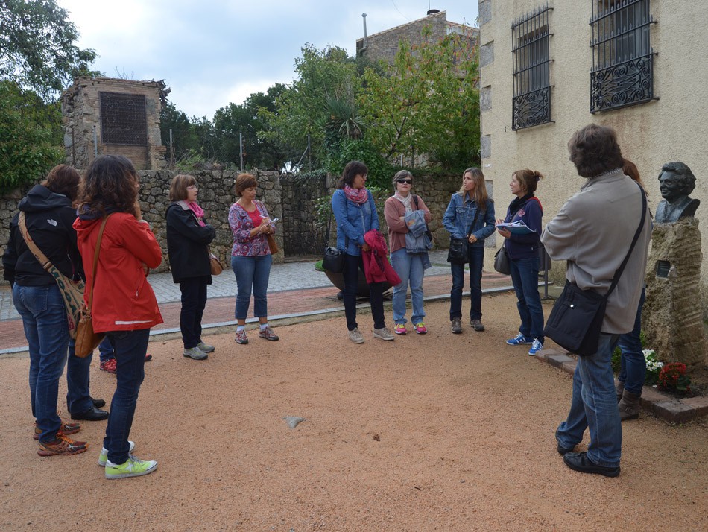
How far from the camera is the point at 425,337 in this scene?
6270mm

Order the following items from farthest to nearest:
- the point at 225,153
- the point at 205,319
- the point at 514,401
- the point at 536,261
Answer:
the point at 225,153
the point at 205,319
the point at 536,261
the point at 514,401

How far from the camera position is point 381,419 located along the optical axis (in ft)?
13.4

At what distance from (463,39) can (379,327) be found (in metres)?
16.0

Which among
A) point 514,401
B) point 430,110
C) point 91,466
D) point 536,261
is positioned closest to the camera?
point 91,466

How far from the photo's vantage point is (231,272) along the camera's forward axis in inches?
515

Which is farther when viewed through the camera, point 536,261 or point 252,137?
point 252,137

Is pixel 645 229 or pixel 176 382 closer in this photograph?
pixel 645 229

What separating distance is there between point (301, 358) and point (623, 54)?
18.5ft

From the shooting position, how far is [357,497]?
302cm

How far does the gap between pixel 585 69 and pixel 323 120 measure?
30.6 ft

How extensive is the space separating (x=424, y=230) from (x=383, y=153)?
11.5 meters

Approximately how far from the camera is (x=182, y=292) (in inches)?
218

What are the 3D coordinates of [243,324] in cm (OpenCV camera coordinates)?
(-118, 62, 614)

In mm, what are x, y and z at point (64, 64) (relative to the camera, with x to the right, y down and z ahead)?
(-10202, -7103, 20391)

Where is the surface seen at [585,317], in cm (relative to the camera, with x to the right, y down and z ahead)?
(121, 27, 303)

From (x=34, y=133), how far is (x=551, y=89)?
10.7 metres

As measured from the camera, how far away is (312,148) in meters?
22.2

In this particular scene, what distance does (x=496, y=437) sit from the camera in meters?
3.72

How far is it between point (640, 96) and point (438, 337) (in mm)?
3913

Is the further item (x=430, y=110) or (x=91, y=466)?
(x=430, y=110)

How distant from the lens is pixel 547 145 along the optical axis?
347 inches

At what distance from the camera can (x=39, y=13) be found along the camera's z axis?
765 inches
